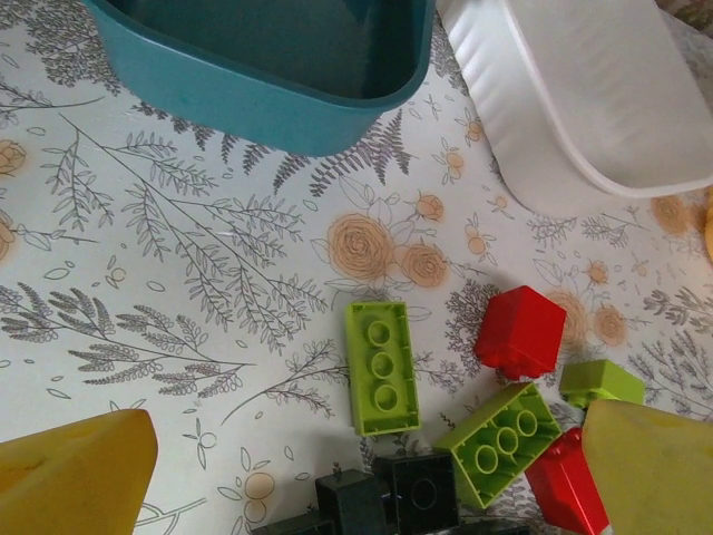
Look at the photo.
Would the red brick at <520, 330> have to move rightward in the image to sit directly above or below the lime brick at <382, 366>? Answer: No.
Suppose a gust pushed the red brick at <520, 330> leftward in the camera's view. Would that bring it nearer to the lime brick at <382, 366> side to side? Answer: Yes.
